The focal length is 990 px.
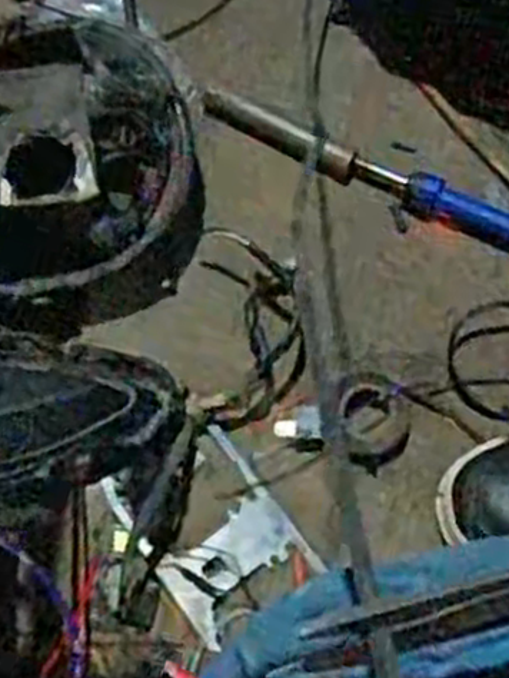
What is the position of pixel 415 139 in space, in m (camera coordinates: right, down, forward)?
(0.123, -0.153, 0.746)

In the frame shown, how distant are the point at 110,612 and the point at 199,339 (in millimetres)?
190

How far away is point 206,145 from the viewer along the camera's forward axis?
0.756m

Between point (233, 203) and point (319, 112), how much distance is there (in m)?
0.097

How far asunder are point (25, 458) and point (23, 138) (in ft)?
1.187

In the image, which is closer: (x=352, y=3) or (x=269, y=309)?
(x=269, y=309)

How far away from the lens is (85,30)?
68.5 centimetres

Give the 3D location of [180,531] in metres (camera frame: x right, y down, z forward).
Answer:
(-0.048, 0.124, 0.677)

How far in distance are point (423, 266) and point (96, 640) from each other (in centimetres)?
33.3

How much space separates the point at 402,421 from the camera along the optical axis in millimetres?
680

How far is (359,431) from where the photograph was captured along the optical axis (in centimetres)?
68.2

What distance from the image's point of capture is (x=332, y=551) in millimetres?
666

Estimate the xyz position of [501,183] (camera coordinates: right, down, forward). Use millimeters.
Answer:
(185, -116, 735)

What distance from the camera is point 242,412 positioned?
69.3cm

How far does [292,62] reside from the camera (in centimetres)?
78.1

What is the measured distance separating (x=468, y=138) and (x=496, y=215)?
0.075 meters

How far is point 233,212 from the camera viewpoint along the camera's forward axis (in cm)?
74.5

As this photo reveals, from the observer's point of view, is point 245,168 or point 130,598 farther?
point 245,168

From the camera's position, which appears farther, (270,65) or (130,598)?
(270,65)

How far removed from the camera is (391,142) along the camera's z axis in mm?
744

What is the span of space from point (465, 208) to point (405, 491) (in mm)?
206
